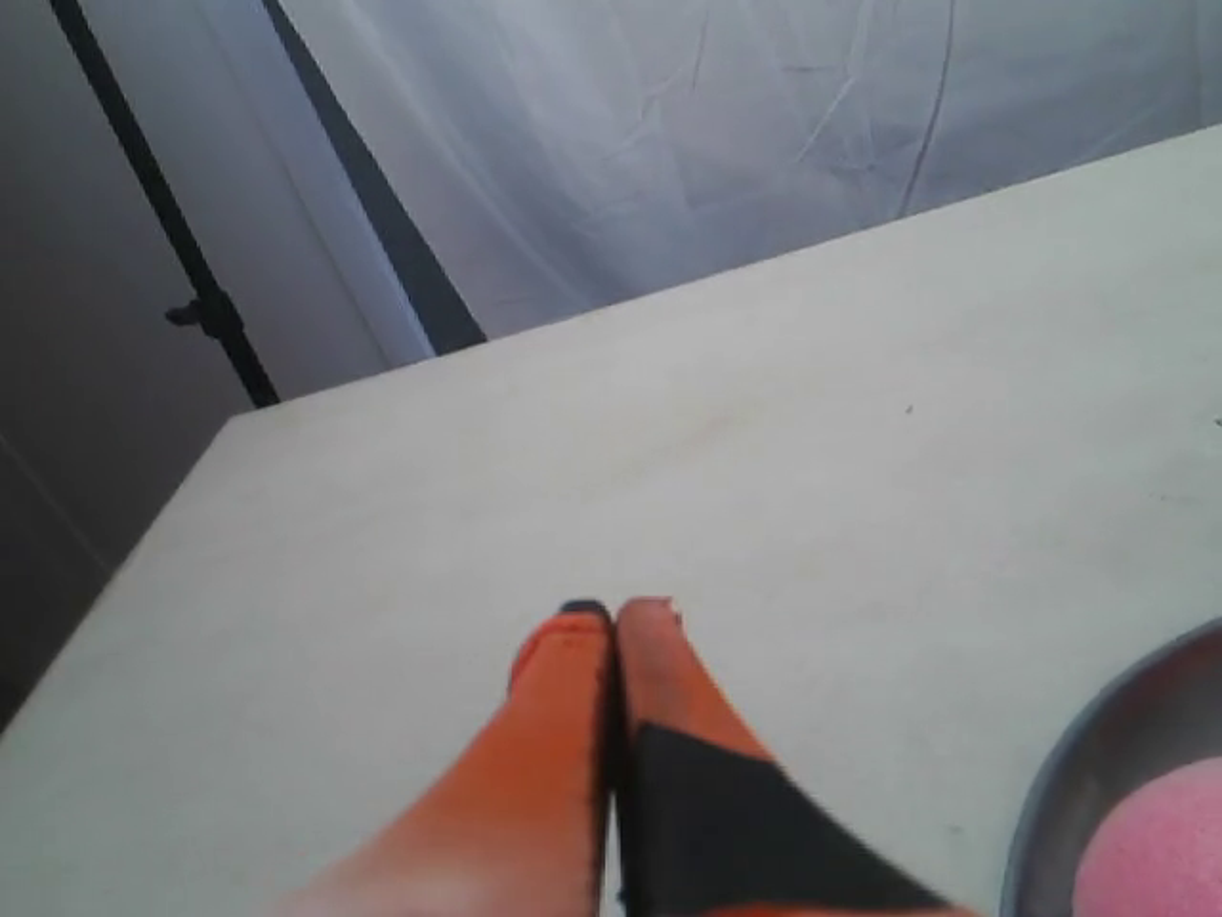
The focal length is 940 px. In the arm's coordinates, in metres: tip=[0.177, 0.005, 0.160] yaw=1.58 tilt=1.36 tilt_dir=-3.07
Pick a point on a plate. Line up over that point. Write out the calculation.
Plate: pixel (1064, 805)
Spot straight below the gripper: below the image
Error right in the image ≈ 0.076 m
Error up in the image ≈ 0.077 m
Image right, in the arm's axes = (cos(yaw), sin(yaw)) = (cos(1.58), sin(1.58)) = (-0.009, 1.000)
Image up, in the arm's axes = (-sin(yaw), cos(yaw)) = (-1.000, -0.009)
Move = error right × image right + error up × image up = 0.076 × (-0.009, 1.000) + 0.077 × (-1.000, -0.009) = (-0.078, 0.075) m
New position = tip + move = (0.177, 0.005) + (-0.078, 0.075) = (0.099, 0.080) m
Distance to move = √((-0.078)² + 0.075²) = 0.108 m
Already lined up (within 0.02 m)? 0.108 ≥ 0.02, so no
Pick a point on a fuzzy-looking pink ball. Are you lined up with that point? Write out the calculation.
Fuzzy-looking pink ball: pixel (1169, 866)
Spot straight below the gripper: below the image
Error right in the image ≈ 0.086 m
Error up in the image ≈ 0.042 m
Image right, in the arm's axes = (cos(yaw), sin(yaw)) = (cos(1.58), sin(1.58)) = (-0.009, 1.000)
Image up, in the arm's axes = (-sin(yaw), cos(yaw)) = (-1.000, -0.009)
Move = error right × image right + error up × image up = 0.086 × (-0.009, 1.000) + 0.042 × (-1.000, -0.009) = (-0.043, 0.086) m
New position = tip + move = (0.177, 0.005) + (-0.043, 0.086) = (0.134, 0.091) m
Distance to move = √((-0.043)² + 0.086²) = 0.096 m
Lined up (within 0.02 m)? 0.096 ≥ 0.02, so no
